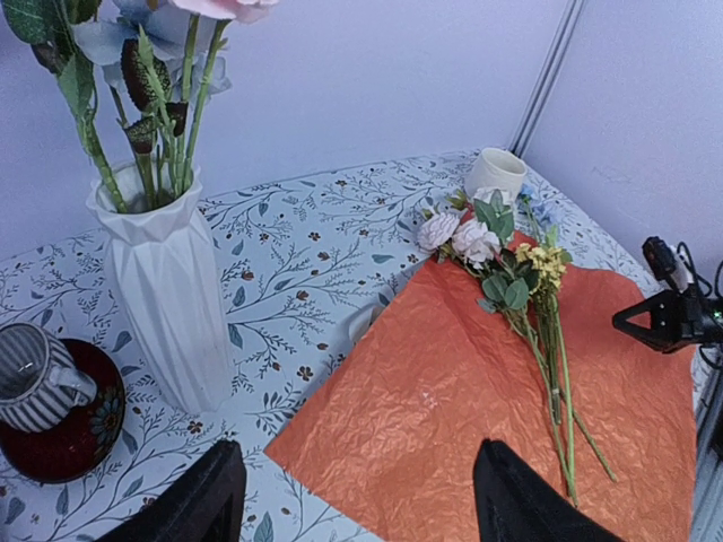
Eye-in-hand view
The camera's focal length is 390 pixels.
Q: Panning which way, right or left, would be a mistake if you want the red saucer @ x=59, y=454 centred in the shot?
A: right
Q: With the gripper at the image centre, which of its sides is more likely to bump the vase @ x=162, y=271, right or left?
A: left
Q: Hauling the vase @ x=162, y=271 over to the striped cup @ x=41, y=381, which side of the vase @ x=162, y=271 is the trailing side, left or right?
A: right
